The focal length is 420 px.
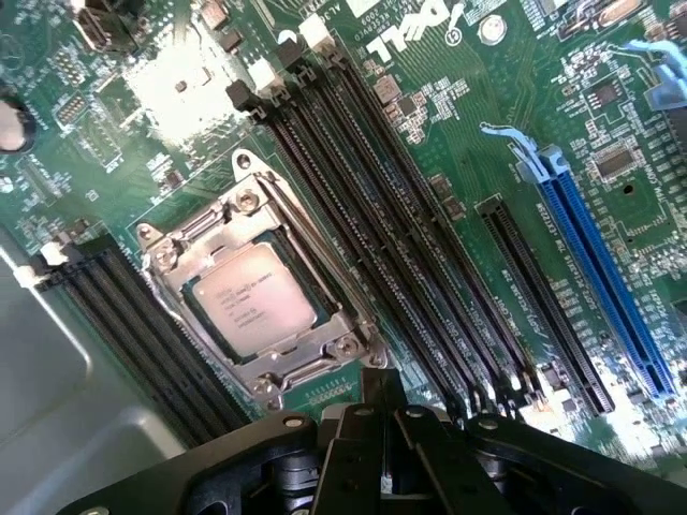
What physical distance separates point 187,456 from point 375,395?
5.8 centimetres

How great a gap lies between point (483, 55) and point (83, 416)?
213mm

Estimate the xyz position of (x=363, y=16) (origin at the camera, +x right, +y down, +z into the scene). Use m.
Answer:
(0.006, -0.078, 0.133)

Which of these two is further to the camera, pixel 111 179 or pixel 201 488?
pixel 111 179

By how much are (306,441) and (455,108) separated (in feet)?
0.358

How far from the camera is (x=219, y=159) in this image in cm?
15.8

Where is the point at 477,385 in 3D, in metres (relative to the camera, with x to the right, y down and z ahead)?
(0.052, 0.048, 0.164)

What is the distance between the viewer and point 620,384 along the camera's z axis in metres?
0.156

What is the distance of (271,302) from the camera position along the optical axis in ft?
0.543

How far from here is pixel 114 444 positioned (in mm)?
192

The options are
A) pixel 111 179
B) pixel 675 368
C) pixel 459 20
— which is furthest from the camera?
pixel 111 179

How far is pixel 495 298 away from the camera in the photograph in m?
0.155

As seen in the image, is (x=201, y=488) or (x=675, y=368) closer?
(x=201, y=488)

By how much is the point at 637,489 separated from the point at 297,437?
0.222ft

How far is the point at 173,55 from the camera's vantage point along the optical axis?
149 mm

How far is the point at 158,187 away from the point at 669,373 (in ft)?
0.648

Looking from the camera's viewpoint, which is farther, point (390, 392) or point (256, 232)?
point (256, 232)

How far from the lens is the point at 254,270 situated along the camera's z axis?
0.533 ft

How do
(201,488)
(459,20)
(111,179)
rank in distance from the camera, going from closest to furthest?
1. (201,488)
2. (459,20)
3. (111,179)

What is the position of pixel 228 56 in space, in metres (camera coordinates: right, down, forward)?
(-0.040, -0.071, 0.145)

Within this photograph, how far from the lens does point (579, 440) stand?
0.167 m

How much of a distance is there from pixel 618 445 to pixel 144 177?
216mm

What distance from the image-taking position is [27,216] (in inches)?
7.32
